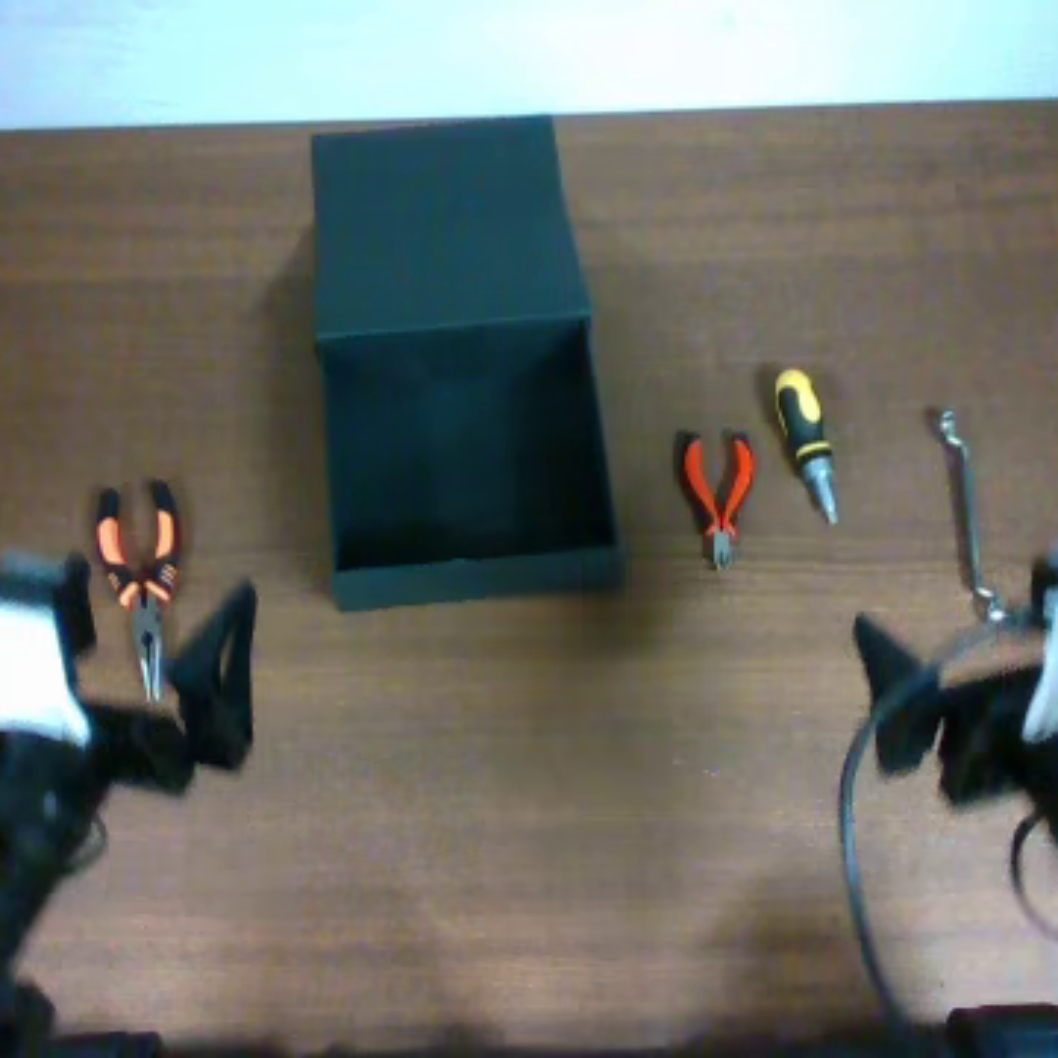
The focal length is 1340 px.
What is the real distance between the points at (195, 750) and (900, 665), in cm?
32.8
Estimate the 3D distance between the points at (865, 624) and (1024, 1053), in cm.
23.8
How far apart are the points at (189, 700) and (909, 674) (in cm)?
32.5
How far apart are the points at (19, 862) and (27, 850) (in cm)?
0.6
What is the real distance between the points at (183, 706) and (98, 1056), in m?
0.231
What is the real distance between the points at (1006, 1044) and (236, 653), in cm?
44.1
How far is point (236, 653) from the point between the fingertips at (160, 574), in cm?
6.4
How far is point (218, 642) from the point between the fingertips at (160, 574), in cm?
7.7
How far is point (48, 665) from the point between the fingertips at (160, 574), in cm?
8.5
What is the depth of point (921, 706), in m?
0.603
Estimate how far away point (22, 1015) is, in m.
0.514
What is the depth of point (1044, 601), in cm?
68.7
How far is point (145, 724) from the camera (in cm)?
57.5
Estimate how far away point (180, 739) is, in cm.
61.3
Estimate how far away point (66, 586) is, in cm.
67.3
